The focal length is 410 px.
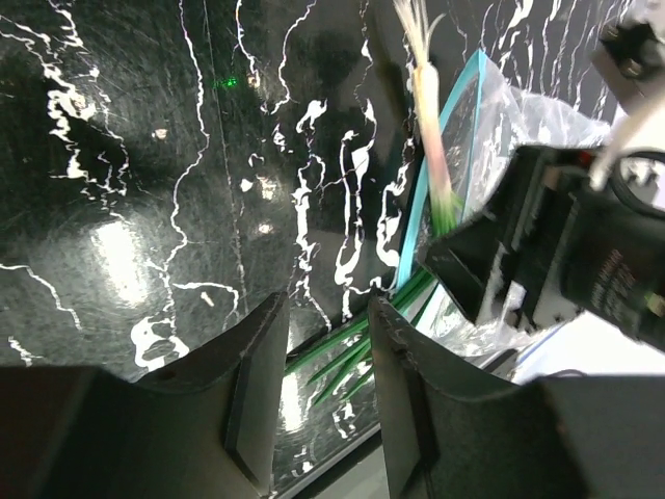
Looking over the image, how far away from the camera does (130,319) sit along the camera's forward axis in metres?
0.196

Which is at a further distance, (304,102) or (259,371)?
(304,102)

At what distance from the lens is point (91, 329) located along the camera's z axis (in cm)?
18.6

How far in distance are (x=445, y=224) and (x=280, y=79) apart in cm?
18.4

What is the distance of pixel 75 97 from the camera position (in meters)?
0.151

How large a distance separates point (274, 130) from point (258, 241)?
0.061 meters

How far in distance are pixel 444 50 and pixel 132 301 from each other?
9.60 inches

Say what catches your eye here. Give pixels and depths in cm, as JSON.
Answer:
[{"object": "bag", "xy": [499, 114], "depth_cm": 33.4}]

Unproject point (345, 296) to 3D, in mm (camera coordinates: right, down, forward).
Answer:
(8, 31, 292)

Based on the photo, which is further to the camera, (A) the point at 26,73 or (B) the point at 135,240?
(B) the point at 135,240

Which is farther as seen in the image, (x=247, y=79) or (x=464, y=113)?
(x=464, y=113)

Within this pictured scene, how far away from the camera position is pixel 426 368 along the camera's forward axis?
0.082 meters

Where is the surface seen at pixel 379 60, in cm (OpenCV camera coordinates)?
(2.7, -11.3, 23.7)

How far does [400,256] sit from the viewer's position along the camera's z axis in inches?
12.46

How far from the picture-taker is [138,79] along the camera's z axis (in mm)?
162

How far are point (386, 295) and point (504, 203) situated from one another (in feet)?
0.469

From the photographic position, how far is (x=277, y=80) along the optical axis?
0.659ft

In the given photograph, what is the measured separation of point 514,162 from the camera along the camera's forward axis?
0.193 m
